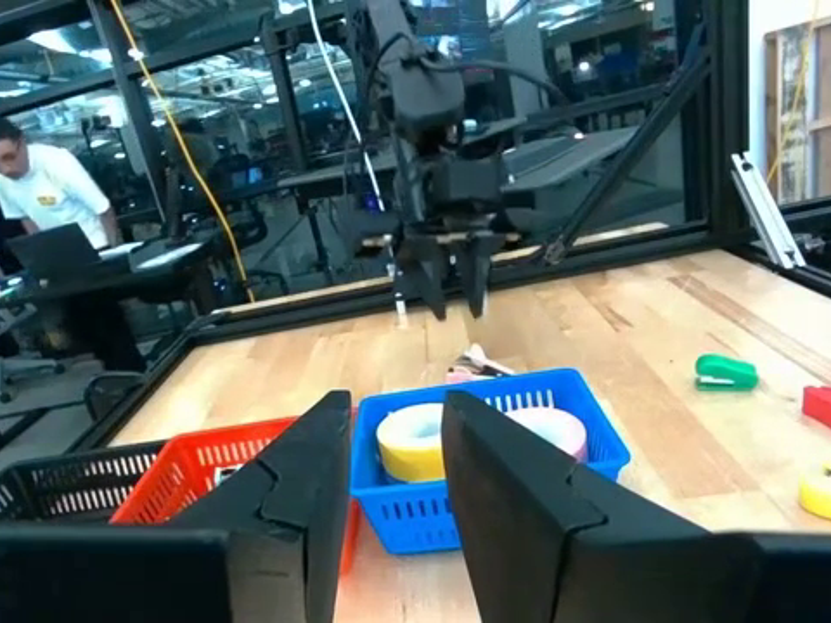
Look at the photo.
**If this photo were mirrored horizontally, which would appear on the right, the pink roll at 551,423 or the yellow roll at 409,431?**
the yellow roll

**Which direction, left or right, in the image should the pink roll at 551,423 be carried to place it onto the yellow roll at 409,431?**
left

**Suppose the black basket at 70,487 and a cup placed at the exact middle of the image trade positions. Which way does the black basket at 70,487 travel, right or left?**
right

